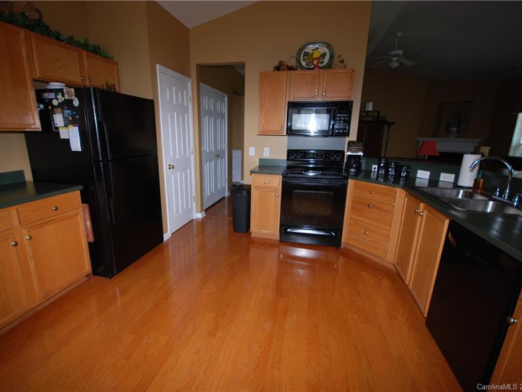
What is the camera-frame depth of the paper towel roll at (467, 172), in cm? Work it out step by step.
Edge pixels: (473, 154), (464, 187)
Actual size across the view ≈ 30.9 cm
Size in pixels = √((473 - 464)² + (187 - 154)²) = 34 px
Focal length ≈ 240 px
Distance from the camera = focal length · actual size / size in pixels = 240 · 30.9 / 34 = 218.1 cm
